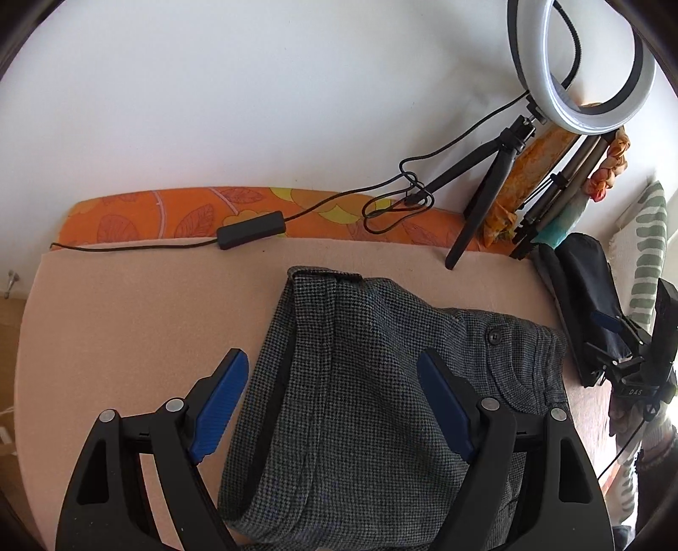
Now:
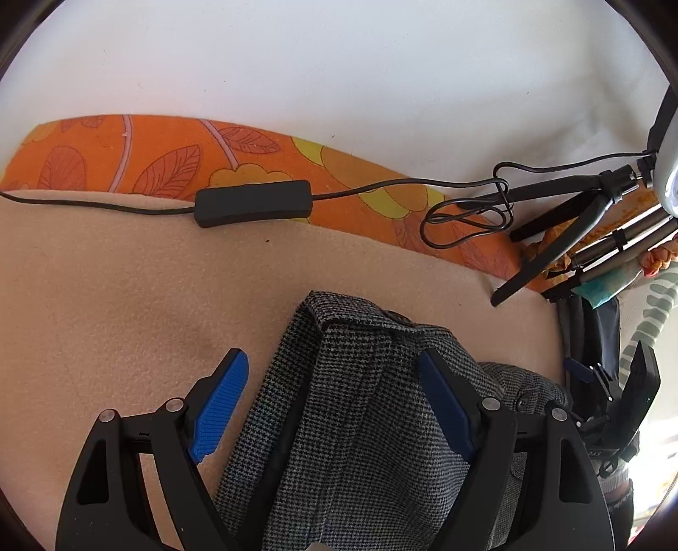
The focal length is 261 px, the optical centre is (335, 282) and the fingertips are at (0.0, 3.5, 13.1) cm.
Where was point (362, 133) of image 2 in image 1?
[314, 173]
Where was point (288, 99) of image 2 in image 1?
[261, 164]
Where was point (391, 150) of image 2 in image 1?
[337, 178]
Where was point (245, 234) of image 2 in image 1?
[249, 249]
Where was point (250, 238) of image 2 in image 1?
[253, 251]
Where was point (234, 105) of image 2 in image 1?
[227, 174]
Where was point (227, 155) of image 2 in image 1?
[230, 207]
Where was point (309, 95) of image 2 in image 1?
[272, 158]
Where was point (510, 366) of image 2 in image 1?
[476, 310]
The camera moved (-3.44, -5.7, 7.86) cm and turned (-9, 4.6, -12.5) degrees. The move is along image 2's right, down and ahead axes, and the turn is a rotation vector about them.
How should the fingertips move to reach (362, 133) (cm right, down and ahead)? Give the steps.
Same point in image 1: (314, 173)
Lens distortion: too large to triangulate
Depth ≈ 17.7 cm
Right of the camera ≈ 2.1 cm
Down from the camera ≈ -11.4 cm
Offset = (right, down, depth) - fingertips = (2.1, -11.4, 17.7) - (0.0, 3.5, 13.1) = (2.1, -14.9, 4.6) cm
Is that point where the fingertips would close? no
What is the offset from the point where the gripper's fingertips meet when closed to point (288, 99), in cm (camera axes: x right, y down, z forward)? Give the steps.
Same point in image 1: (261, 164)
Lens distortion: noticeable, but triangulation still works here
Without the rotation = (261, 164) rotated by (9, -4.6, 12.5) degrees = (265, 89)
Shift in x = 265 - 288 = -23 px
Pixels from centre = 265 - 335 = -70 px
Depth = (focal length · move right - pixels from centre · move ahead) / shift = (261 · (-3.44) - (-70) · 7.86) / (-23) = (-897.84 - (-550.2)) / (-23) = -347.64 / (-23) = 15.1 cm
Right of the camera ≈ -3.3 cm
Down from the camera ≈ -13.0 cm
Offset = (right, down, depth) - fingertips = (-3.3, -13.0, 15.1) - (0.0, 3.5, 13.1) = (-3.3, -16.5, 2.0) cm
Is that point where the fingertips would close? no
